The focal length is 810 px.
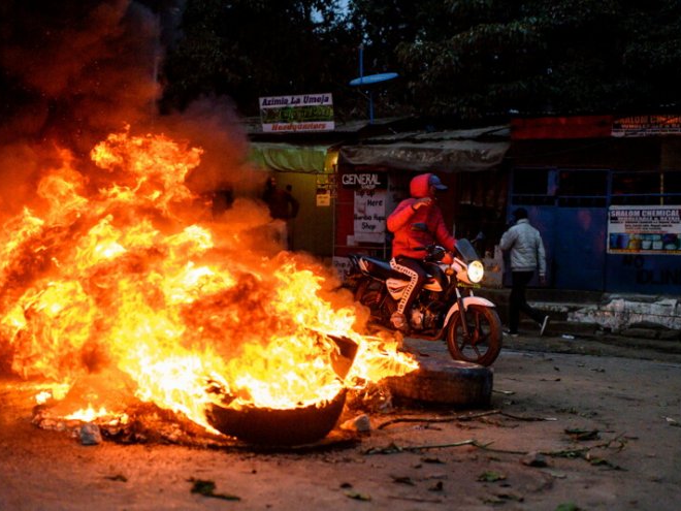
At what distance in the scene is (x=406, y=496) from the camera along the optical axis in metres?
4.68

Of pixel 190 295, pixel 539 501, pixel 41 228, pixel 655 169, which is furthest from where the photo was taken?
pixel 655 169

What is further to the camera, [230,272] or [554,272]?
[554,272]

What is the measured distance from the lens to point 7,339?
24.4 ft

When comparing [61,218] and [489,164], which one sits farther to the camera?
[489,164]

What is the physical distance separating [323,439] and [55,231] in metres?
3.28

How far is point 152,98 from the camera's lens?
979cm

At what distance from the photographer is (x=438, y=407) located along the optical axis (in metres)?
7.13

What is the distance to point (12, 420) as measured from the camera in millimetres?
6038

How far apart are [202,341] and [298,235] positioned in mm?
14251

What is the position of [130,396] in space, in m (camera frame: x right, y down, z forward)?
(-1.64, 1.10, 6.25)

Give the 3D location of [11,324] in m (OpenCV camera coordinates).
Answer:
(-3.00, 0.63, 7.28)

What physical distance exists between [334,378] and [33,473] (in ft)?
7.43

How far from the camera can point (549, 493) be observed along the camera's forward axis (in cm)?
488

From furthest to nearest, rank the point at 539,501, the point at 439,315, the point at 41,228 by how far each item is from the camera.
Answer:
the point at 439,315, the point at 41,228, the point at 539,501

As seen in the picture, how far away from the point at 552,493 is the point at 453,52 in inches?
588

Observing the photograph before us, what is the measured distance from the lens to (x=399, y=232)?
9.53 meters

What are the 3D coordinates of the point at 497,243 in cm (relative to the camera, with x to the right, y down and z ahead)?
(306, -24, 1583)

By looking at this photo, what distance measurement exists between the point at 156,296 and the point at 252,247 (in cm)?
996

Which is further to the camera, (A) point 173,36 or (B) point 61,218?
(A) point 173,36

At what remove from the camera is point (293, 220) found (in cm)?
1997

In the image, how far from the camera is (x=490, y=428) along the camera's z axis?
21.3ft

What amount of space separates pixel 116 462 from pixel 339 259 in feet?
44.4
